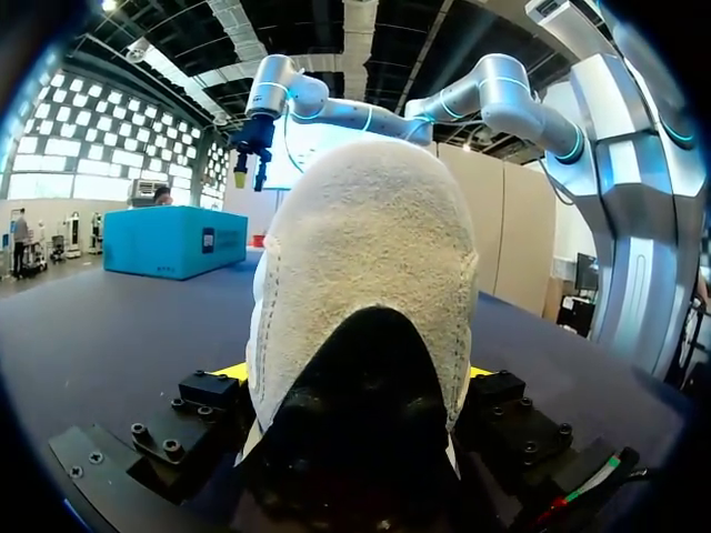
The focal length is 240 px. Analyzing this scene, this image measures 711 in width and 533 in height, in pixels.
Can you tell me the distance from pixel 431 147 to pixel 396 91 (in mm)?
3185

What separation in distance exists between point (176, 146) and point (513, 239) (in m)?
7.032

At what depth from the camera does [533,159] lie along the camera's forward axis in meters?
3.291

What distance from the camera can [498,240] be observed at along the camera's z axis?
6.979ft

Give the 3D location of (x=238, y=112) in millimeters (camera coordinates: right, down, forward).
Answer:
(-2845, -3944, 4308)

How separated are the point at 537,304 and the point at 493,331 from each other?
2.853 meters

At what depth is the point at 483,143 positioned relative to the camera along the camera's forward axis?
13.528 feet

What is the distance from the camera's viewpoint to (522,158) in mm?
3466

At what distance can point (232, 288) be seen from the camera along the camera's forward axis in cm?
35.7

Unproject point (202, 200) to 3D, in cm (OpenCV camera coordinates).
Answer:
(-390.0, -185.6, 498.3)

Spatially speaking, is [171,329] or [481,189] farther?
[481,189]

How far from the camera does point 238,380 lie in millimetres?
70

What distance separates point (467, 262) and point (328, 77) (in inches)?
204.09

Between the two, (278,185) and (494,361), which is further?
(278,185)

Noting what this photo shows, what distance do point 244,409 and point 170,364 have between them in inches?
4.27

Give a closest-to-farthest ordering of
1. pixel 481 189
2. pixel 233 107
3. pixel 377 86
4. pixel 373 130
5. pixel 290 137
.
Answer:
pixel 373 130, pixel 290 137, pixel 481 189, pixel 377 86, pixel 233 107

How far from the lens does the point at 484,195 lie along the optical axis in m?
2.061

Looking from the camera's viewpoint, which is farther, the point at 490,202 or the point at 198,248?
the point at 490,202

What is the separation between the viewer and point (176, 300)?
10.00 inches

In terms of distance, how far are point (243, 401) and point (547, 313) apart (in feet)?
10.252

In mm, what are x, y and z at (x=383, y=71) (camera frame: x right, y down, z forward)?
(577, -3795, 3214)

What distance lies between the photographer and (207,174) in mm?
4944

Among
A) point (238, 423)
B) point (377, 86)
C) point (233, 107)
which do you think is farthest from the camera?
point (233, 107)
